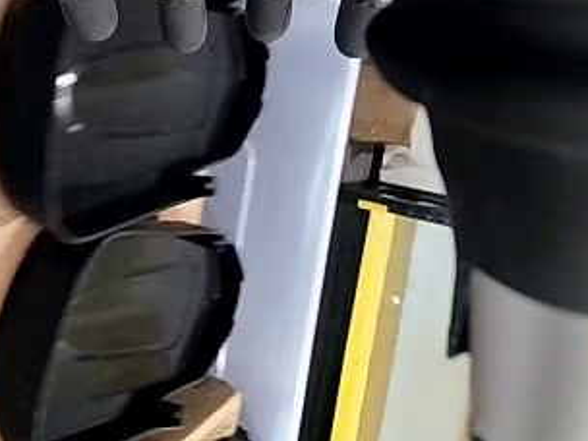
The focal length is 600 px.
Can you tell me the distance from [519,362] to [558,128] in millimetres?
29

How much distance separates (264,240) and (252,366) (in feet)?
0.294

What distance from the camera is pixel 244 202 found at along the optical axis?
1.314 feet

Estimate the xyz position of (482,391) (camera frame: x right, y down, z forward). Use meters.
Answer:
(0.022, 0.020, 0.079)

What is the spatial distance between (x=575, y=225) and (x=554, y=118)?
1.2 centimetres

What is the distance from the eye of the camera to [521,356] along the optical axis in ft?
0.239

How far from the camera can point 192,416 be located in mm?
403

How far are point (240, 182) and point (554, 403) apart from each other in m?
0.333

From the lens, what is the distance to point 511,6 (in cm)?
5.4

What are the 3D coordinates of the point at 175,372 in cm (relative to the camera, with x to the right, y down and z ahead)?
(-7.0, 8.8, 35.8)

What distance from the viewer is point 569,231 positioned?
0.063 meters

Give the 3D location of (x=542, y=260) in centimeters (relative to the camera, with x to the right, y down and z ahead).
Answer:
(2.5, 0.4, 6.6)

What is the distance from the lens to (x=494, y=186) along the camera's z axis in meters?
0.064

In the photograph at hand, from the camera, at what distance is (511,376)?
0.074 m

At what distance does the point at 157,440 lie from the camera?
0.378m

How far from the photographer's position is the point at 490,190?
0.211 feet
